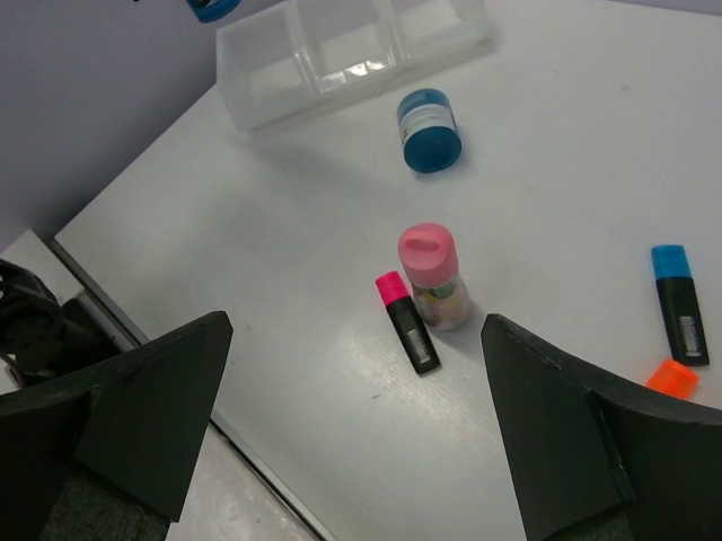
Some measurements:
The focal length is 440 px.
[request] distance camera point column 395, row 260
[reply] Maybe 18.4 inches.
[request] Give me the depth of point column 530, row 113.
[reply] Somewhere near 20.4 inches.
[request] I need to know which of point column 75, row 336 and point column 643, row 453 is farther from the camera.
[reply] That would be point column 75, row 336.
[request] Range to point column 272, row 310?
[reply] That's 18.9 inches.
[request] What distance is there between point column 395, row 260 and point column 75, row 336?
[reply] 13.6 inches
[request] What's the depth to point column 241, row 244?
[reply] About 21.3 inches.
